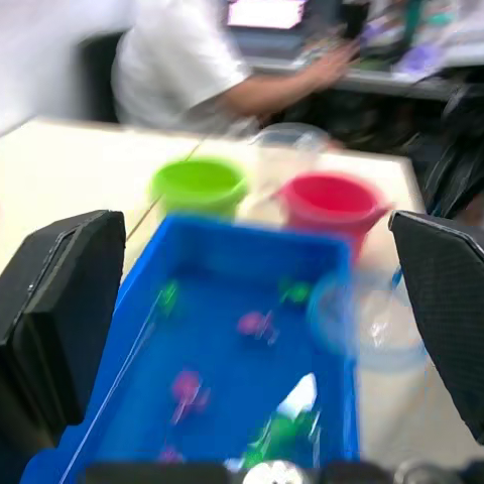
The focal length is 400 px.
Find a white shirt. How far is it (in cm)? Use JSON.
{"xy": [177, 59], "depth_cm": 90.0}
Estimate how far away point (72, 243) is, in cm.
7.0
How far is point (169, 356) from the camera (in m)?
0.35
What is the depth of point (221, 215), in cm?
43.8
